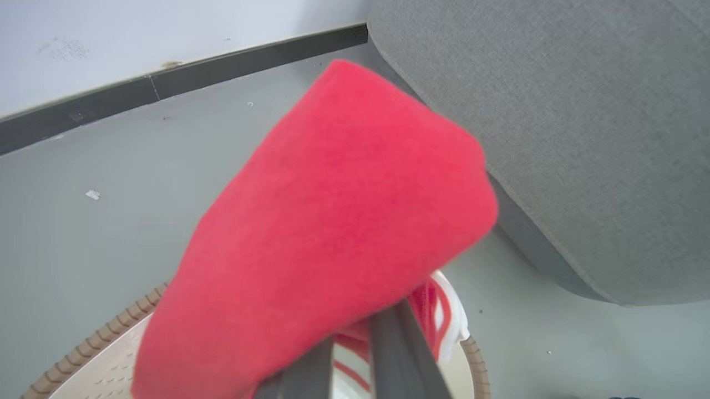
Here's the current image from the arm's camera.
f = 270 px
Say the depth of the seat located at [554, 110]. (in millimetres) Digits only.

265

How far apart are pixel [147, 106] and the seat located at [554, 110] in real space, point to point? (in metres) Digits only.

0.509

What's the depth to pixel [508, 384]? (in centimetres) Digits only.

36.4

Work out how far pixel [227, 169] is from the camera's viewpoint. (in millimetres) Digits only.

369

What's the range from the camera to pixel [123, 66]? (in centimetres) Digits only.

33.8

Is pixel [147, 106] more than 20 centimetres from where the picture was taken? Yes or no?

Yes.

